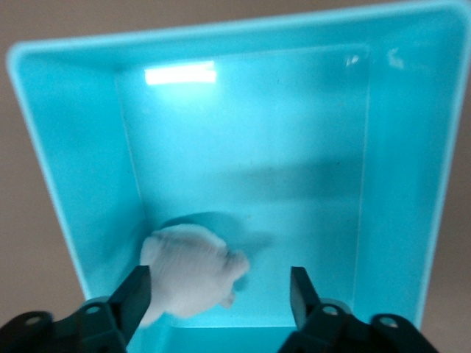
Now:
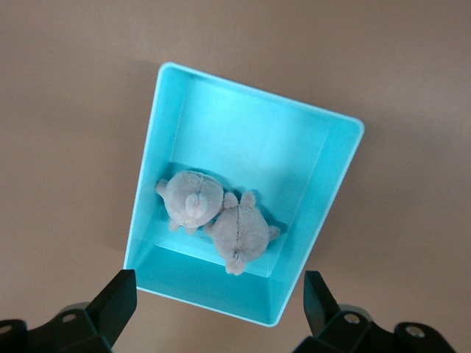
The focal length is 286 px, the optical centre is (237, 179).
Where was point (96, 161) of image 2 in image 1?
[45, 245]
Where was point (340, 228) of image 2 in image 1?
[441, 219]
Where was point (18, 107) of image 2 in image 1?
out of view
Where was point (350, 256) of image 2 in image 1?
out of view
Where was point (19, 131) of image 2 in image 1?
out of view
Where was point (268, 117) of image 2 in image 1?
[261, 86]
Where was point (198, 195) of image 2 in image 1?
[189, 261]
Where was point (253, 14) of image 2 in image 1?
out of view
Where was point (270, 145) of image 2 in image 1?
[281, 131]
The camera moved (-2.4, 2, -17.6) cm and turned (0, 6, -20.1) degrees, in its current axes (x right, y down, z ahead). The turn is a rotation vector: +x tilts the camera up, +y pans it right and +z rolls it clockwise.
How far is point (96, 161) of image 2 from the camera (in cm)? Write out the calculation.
In image 1: (45, 245)
Lens distortion: small
Without the rotation = (45, 245) rotated by (0, -6, 20.1) degrees = (-14, 169)
Parallax in x = -14 - 96 = -110 px
Pixels from centre = -14 - 237 = -251 px
Depth = (focal length * move right - pixels from centre * move ahead) / parallax = (286 * (-2.4) - (-251) * (-17.6)) / (-110) = (-686.4 - 4417.6) / (-110) = -5104 / (-110) = 46.4 cm
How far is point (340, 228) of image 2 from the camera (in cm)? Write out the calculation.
In image 1: (441, 219)
Lens distortion: small
Without the rotation = (441, 219) rotated by (0, -6, 20.1) degrees = (375, 275)
Parallax in y = 275 - 228 = 47 px
Pixels from centre = 275 - 179 = 96 px
Depth = (focal length * move down - pixels from centre * move ahead) / parallax = (286 * 2 - 96 * (-17.6)) / 47 = (572 - (-1689.6)) / 47 = 2261.6 / 47 = 48.1 cm
